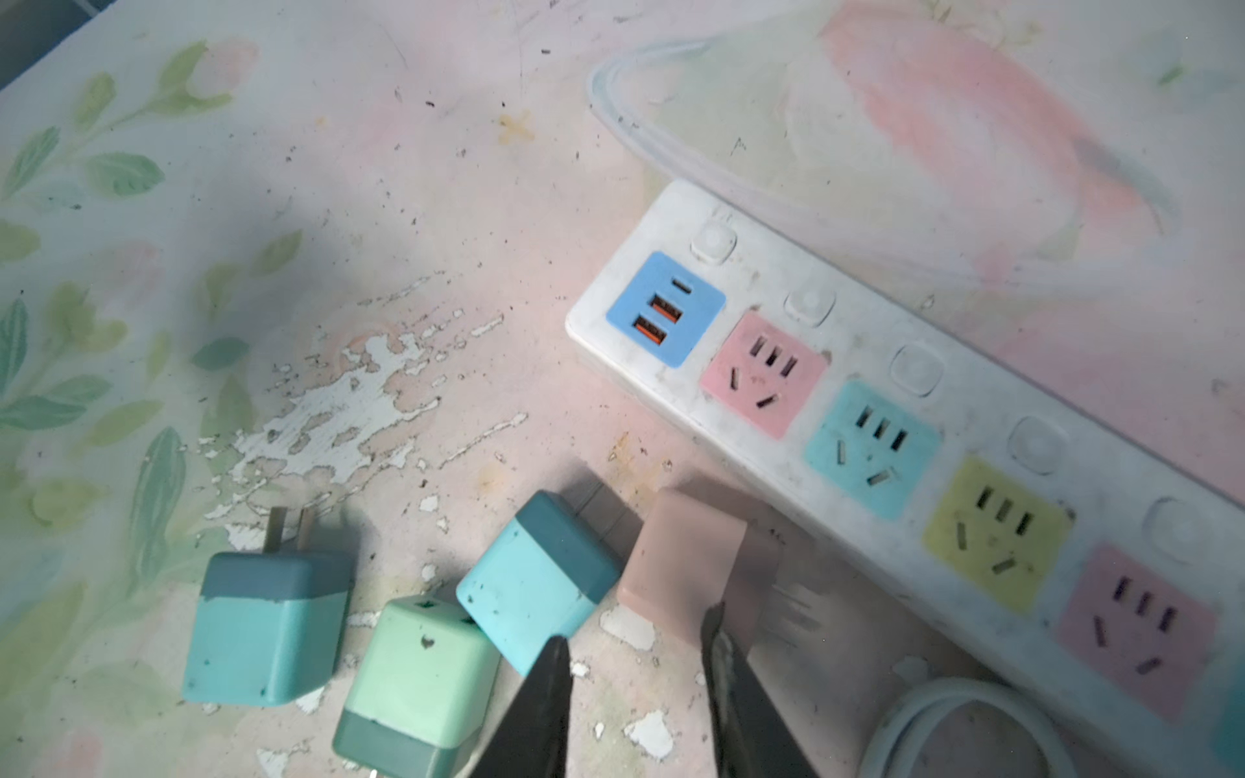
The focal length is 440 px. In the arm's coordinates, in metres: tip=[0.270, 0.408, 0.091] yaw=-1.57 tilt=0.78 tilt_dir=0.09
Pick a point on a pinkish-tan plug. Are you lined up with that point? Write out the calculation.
Pinkish-tan plug: at (680, 552)
Where the gripper would land if it went straight down: (644, 622)
Offset right in the image ~ 0.012 m
Offset up in the image ~ 0.020 m
Image right, in the arm's axes = (cos(yaw), sin(yaw)) = (cos(-1.57), sin(-1.57)) = (0.001, -1.000)
Image up, in the arm's axes = (-sin(yaw), cos(yaw)) = (1.000, 0.001)
Move = offset right * image right + offset up * image up = 0.012 * (0.001, -1.000) + 0.020 * (1.000, 0.001) = (0.020, -0.012) m
Target = tip + move = (0.270, 0.408) + (0.020, -0.012) = (0.290, 0.396) m
Length of the move = sqrt(0.020**2 + (-0.012)**2) = 0.023 m
Lined up (within 0.02 m)? 0.023 >= 0.02, so no
